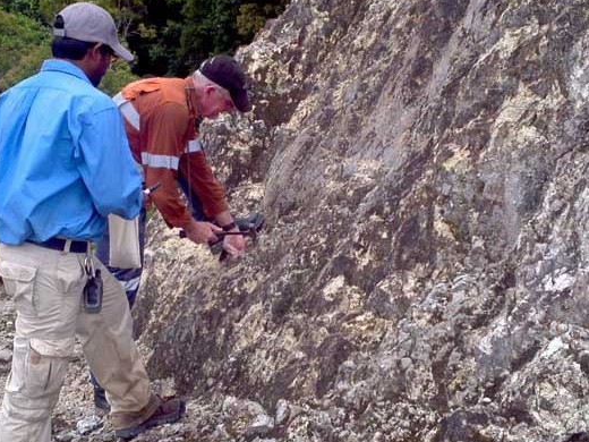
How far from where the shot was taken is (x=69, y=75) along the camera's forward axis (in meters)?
3.67

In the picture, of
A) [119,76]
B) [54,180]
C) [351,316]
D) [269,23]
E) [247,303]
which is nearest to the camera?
[54,180]

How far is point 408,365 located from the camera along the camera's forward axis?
3.63 meters

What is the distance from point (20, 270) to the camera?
3649 millimetres

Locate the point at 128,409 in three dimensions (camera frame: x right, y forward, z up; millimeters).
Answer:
(-942, 4502, -1070)

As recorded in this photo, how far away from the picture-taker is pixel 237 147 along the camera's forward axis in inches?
266

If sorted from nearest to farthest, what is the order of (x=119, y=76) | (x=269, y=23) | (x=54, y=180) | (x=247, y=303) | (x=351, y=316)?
(x=54, y=180) → (x=351, y=316) → (x=247, y=303) → (x=269, y=23) → (x=119, y=76)

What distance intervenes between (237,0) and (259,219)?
16556 mm

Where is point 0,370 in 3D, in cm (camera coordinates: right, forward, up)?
(-227, 612, -115)

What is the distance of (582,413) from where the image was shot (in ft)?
9.75

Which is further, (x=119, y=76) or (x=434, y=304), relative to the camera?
(x=119, y=76)

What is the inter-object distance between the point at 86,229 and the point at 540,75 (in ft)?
7.83

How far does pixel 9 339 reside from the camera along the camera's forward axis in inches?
282

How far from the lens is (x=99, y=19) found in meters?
3.71

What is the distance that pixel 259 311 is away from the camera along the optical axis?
4884 mm

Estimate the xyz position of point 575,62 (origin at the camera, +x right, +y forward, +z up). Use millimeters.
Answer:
(1371, 3910, 770)

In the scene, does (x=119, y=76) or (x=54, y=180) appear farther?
(x=119, y=76)

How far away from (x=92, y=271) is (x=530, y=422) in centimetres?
210

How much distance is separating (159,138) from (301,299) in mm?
1232

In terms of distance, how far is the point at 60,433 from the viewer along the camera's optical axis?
4.78 metres

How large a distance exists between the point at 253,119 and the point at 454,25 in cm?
222

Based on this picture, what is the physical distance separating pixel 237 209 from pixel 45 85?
9.18ft

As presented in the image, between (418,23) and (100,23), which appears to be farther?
(418,23)
